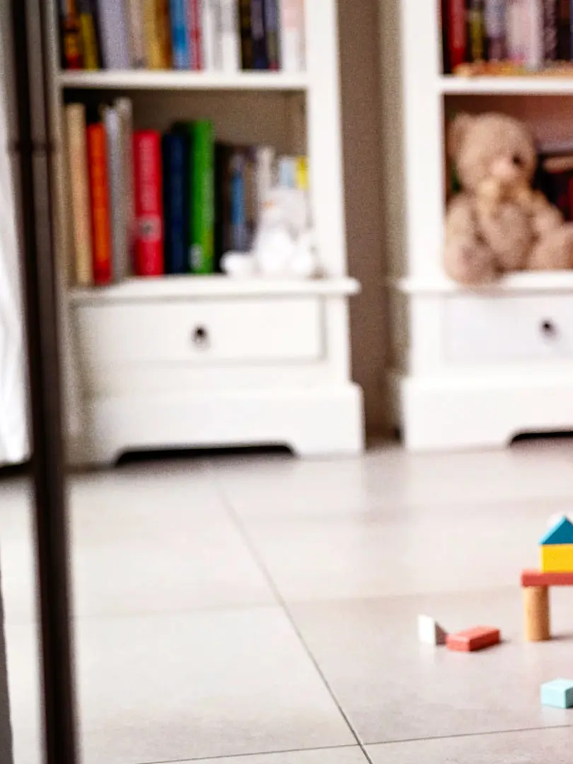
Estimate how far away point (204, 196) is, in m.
6.08
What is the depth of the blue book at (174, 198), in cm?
605.2
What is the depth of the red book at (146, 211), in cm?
601.3
